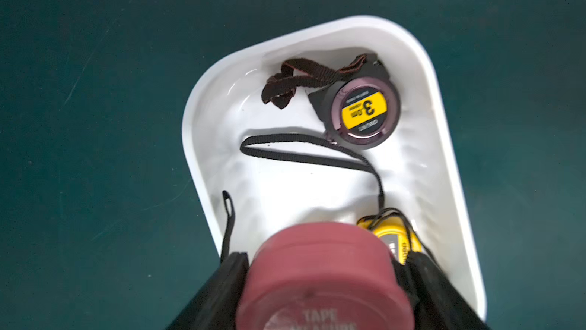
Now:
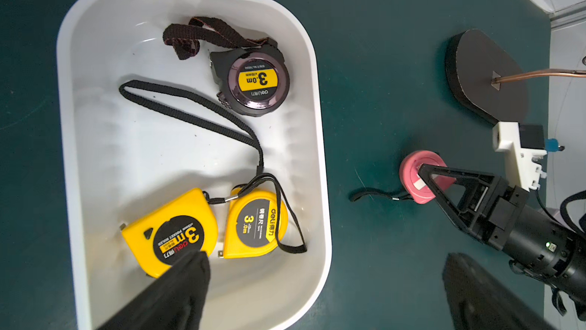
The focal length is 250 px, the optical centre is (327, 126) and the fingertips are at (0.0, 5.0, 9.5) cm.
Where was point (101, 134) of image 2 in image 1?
[239, 194]
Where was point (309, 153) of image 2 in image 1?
[435, 166]
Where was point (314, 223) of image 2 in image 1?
[455, 252]
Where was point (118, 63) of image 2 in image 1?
[234, 124]
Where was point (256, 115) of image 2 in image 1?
[368, 148]
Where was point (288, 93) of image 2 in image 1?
[401, 114]
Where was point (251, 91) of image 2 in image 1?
[358, 126]
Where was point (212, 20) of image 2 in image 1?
[301, 62]
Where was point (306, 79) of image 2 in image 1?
[420, 87]
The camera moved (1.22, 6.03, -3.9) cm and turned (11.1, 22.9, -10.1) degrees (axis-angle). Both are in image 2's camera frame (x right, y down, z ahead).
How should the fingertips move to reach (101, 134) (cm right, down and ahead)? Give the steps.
In image 1: (239, 194)
Lens distortion: small
Without the rotation = (239, 194) rotated by (-11.1, -22.9, 10.1) degrees = (62, 246)
Disparity in y = 246 - 134 = 112 px
Pixels from centre = 246 - 126 = 120 px
Depth = (focal length × move down - pixels from centre × move ahead) / disparity = (250 × 6.03 - 120 × (-3.9)) / 112 = (1507.5 - (-468)) / 112 = 1975.5 / 112 = 17.6 cm
Right of the camera = (x - centre x) × depth / focal length = (101 - 327) × 17.6 / 250 = -15.9 cm
Down from the camera = (y - centre y) × depth / focal length = (134 - 126) × 17.6 / 250 = 0.6 cm
Offset = (right, down, depth) - fingertips = (-15.9, 0.6, 17.6) - (0.0, 5.0, 9.5) = (-15.9, -4.4, 8.1) cm
Between the fingers? no
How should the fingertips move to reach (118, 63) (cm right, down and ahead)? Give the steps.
In image 1: (234, 124)
Lens distortion: small
Without the rotation = (234, 124) rotated by (-11.1, -22.9, 10.1) degrees = (87, 148)
Disparity in y = 148 - 63 = 85 px
Pixels from centre = 148 - 126 = 22 px
Depth = (focal length × move down - pixels from centre × move ahead) / disparity = (250 × 6.03 - 22 × (-3.9)) / 85 = (1507.5 - (-85.8)) / 85 = 1593.3 / 85 = 18.7 cm
Right of the camera ≈ -15.6 cm
Down from the camera ≈ -4.4 cm
Offset = (right, down, depth) - fingertips = (-15.6, -4.4, 18.7) - (0.0, 5.0, 9.5) = (-15.6, -9.4, 9.2) cm
Between the fingers? no
